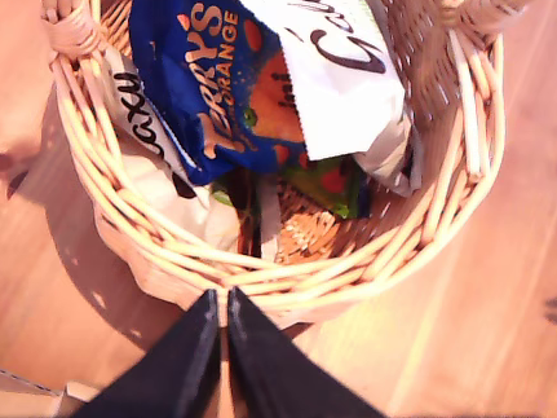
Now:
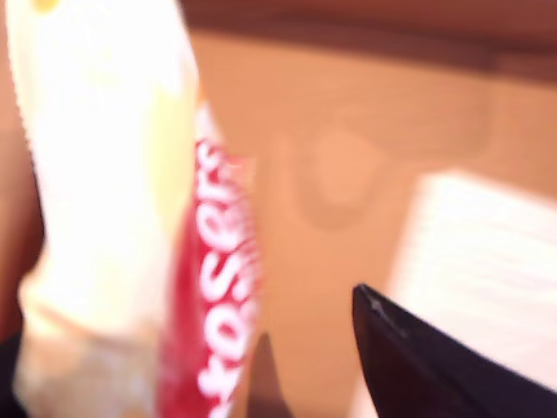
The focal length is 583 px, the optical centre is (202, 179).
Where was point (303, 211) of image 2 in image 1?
out of view
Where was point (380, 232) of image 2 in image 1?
out of view
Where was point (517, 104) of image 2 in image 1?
out of view
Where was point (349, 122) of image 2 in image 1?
out of view
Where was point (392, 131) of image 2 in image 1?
out of view
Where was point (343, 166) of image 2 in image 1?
out of view
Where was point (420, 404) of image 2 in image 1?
on the gripper
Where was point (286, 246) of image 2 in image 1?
out of view
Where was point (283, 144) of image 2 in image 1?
out of view
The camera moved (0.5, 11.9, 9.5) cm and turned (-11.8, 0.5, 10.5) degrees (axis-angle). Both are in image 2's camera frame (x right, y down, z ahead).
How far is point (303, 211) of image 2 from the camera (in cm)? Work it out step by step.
Same point in image 1: out of view, so can't triangulate
Depth by eye ≈ 21.5 cm
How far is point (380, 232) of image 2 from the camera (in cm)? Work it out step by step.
Same point in image 1: out of view, so can't triangulate
Depth by eye ≈ 21.1 cm
